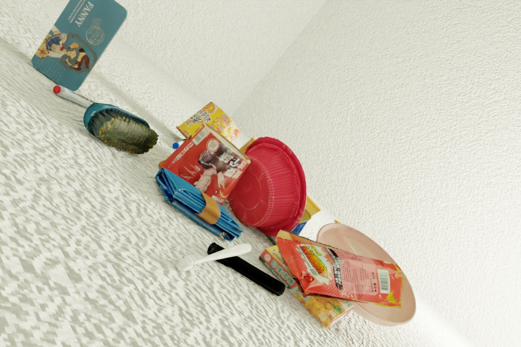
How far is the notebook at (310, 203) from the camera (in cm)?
100.6
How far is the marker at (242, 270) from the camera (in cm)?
64.2
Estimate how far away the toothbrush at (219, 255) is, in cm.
57.9
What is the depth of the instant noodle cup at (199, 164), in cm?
83.6
